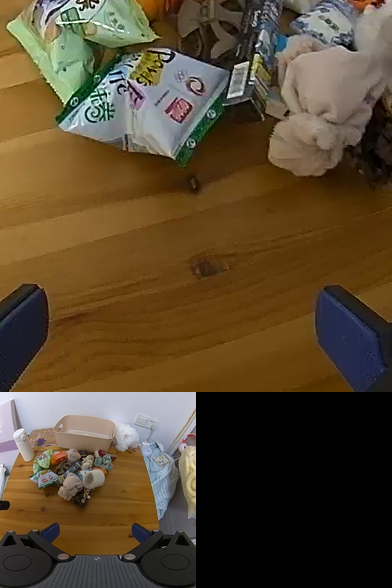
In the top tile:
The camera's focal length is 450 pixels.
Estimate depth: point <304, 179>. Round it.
Approximately 37 centimetres.
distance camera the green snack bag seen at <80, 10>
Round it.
Approximately 32 centimetres.
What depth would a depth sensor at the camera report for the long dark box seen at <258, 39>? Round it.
Approximately 35 centimetres.
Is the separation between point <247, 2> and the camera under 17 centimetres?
No.
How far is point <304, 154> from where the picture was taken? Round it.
Approximately 34 centimetres.
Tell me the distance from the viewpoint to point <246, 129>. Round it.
Approximately 38 centimetres.
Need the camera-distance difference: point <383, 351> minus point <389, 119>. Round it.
Approximately -26 centimetres.
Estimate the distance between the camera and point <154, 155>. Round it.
Approximately 37 centimetres.
